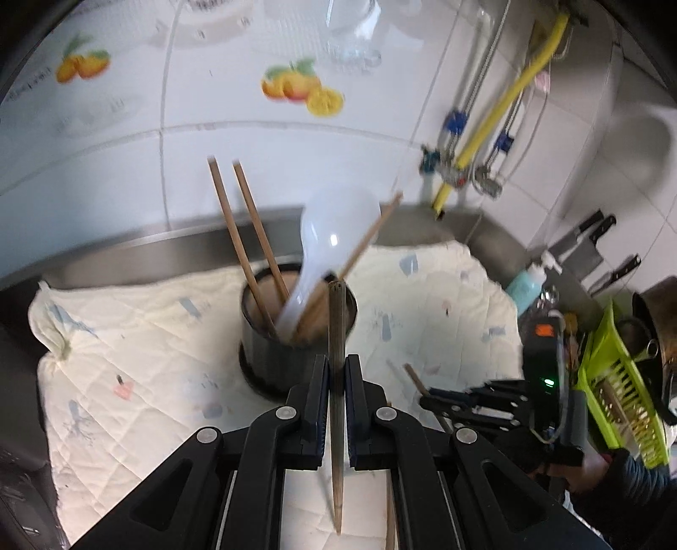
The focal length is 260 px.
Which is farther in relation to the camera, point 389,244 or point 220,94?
point 389,244

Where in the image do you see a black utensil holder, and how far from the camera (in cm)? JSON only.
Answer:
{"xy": [295, 334], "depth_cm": 25.2}

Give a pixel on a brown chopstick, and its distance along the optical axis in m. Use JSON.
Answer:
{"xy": [336, 338], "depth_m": 0.111}

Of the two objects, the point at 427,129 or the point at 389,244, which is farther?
the point at 389,244

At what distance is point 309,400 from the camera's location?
0.088 metres

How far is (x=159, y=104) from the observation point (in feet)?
0.490

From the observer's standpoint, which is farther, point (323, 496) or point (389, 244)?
point (389, 244)

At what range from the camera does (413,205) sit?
1.429 ft

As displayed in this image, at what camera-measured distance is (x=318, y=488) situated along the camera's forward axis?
20.4 cm

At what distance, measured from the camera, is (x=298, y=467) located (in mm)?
68

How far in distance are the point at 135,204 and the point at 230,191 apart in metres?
0.115

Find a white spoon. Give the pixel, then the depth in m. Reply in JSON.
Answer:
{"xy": [326, 250], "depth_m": 0.244}

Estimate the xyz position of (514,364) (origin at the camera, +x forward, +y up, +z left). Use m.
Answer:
(0.382, -0.128, -0.316)

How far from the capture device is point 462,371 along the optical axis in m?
0.349

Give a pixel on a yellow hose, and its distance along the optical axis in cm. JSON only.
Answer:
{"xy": [499, 110], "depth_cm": 28.3}

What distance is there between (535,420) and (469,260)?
0.462 metres

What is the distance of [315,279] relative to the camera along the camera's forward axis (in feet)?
0.829

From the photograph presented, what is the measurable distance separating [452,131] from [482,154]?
133 millimetres

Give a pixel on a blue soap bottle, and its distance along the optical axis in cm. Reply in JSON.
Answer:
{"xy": [528, 283], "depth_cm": 44.6}

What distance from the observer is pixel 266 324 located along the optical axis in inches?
9.18

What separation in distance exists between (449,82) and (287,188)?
0.975 ft

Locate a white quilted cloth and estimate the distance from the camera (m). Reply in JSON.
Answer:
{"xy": [140, 380], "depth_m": 0.219}

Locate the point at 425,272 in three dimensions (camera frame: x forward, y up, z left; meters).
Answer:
(0.477, 0.040, -0.164)
